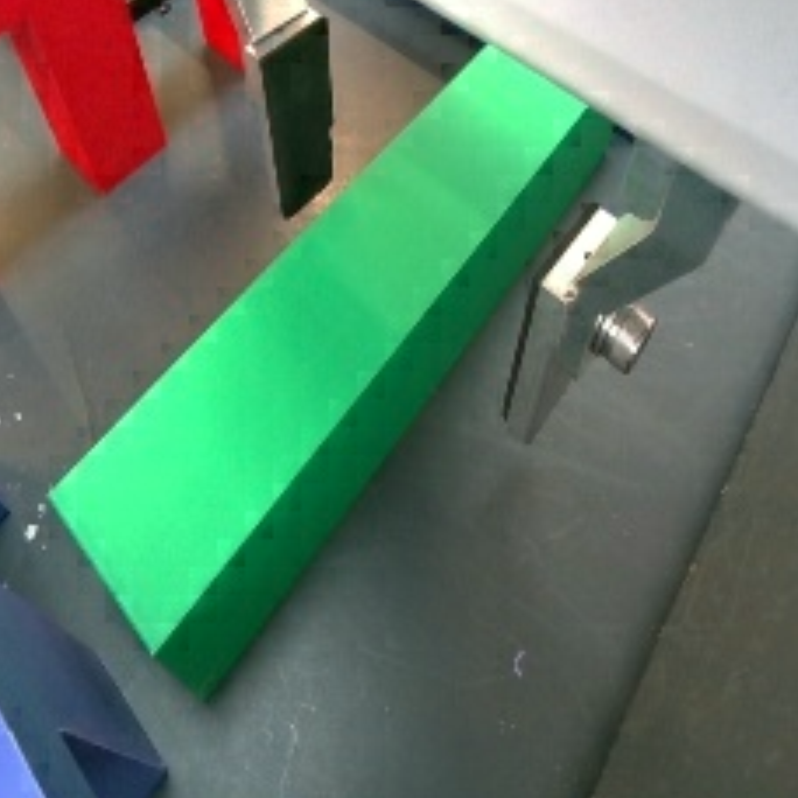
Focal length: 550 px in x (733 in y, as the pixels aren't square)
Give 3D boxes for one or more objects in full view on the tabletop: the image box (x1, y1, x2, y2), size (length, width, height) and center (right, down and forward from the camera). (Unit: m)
- green rectangular block: [52, 49, 609, 696]; [0.178, 0.040, 0.037]; [-0.002, -0.021, 0.157] m

